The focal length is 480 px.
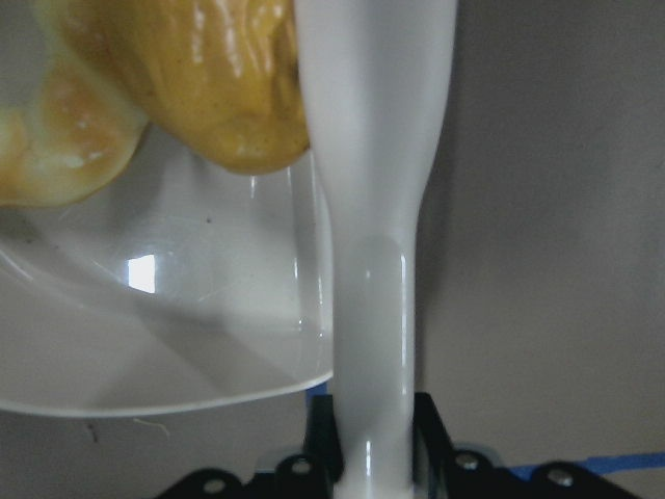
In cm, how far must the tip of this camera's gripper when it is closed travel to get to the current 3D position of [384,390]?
3.6

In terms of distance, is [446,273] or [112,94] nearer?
[112,94]

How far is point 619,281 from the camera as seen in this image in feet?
0.706

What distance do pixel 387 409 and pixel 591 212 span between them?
13.3cm

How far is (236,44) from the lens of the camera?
0.399 ft

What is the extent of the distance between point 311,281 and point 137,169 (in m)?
0.080

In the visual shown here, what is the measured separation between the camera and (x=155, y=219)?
187 millimetres

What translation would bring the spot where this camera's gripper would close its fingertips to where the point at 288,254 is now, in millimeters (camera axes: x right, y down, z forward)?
(-31, -57, 37)

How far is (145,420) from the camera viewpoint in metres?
0.214

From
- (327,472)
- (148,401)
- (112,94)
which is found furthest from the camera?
(148,401)

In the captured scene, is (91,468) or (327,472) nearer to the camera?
(327,472)

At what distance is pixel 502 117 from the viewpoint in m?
0.189

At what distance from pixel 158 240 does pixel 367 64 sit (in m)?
0.115

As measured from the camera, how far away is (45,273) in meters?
0.190

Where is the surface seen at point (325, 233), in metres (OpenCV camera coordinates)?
(-0.005, -0.005, 0.195)

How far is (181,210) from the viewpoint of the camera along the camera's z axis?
18.7 cm

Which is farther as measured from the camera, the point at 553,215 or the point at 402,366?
the point at 553,215

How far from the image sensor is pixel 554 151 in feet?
0.639

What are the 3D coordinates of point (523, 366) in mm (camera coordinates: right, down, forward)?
(86, 56, 224)

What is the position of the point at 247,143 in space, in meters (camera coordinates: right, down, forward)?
(-0.025, -0.028, 0.133)

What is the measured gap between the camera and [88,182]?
6.17 inches

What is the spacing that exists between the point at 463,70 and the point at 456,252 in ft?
0.238

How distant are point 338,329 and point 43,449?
168 millimetres

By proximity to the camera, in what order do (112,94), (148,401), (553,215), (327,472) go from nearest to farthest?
(327,472) < (112,94) < (148,401) < (553,215)

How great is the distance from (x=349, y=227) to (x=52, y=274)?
133 millimetres

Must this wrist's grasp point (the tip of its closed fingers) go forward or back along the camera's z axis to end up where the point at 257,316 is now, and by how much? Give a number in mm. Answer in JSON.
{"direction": "forward", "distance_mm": 44}

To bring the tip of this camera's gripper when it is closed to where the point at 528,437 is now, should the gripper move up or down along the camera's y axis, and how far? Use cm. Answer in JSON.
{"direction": "down", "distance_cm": 3.4}
